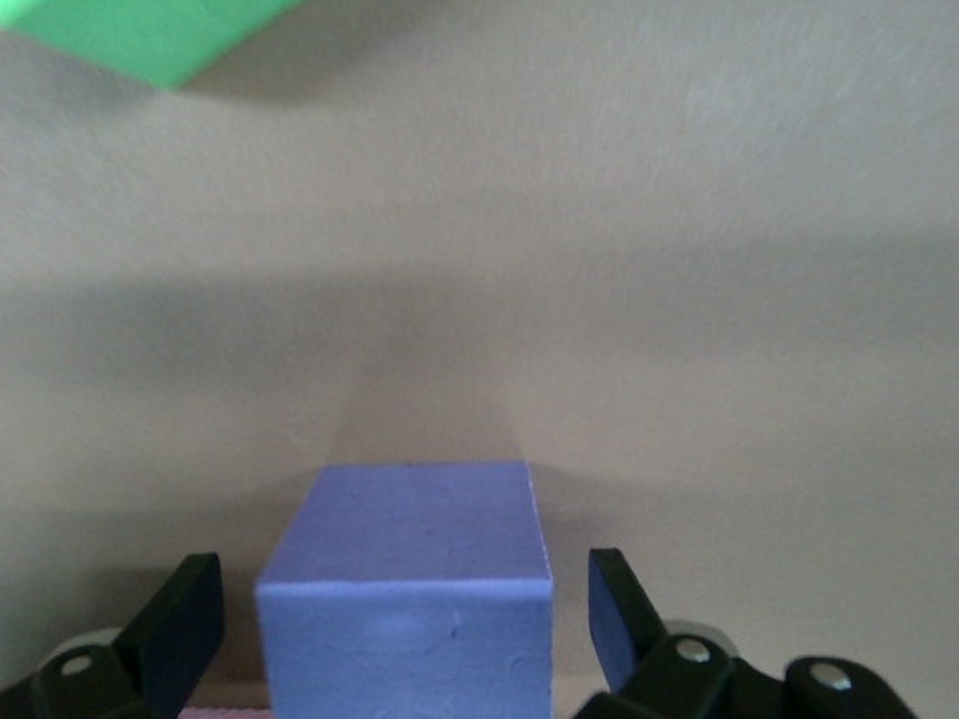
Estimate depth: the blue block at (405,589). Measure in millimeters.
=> 117
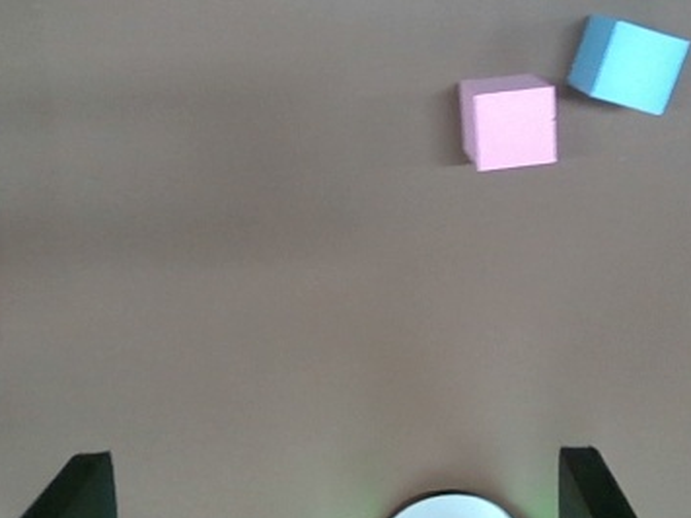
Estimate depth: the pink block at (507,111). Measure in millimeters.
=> 570
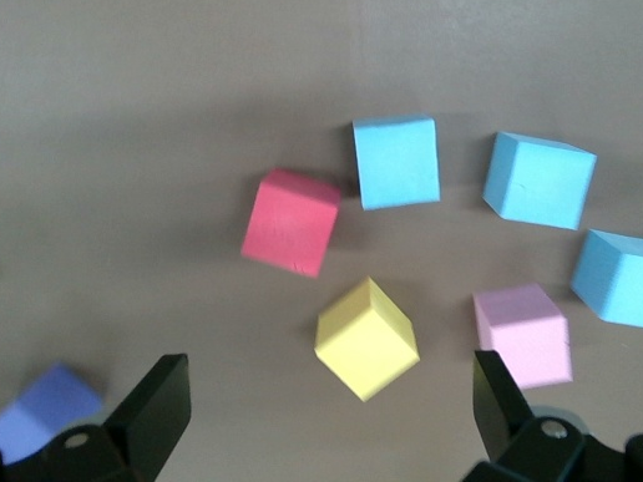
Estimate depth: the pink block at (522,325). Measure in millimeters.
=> 388
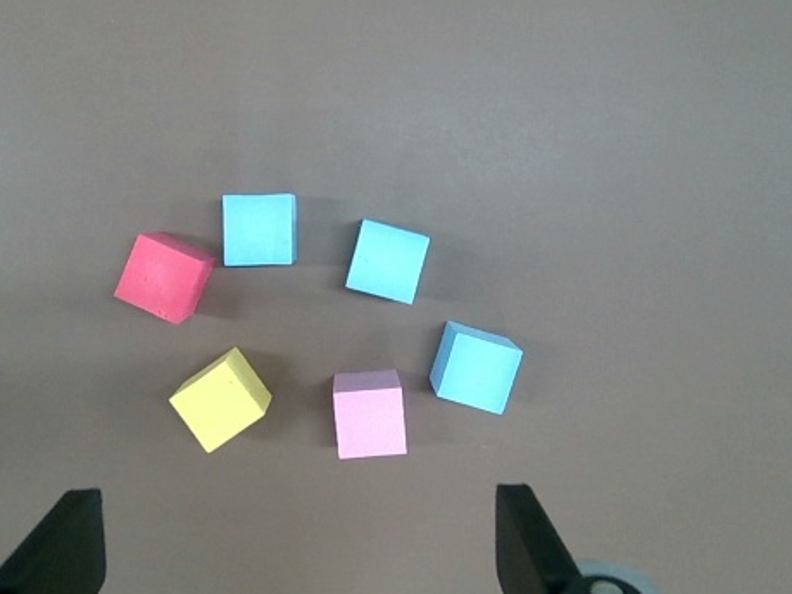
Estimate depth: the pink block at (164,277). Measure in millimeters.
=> 580
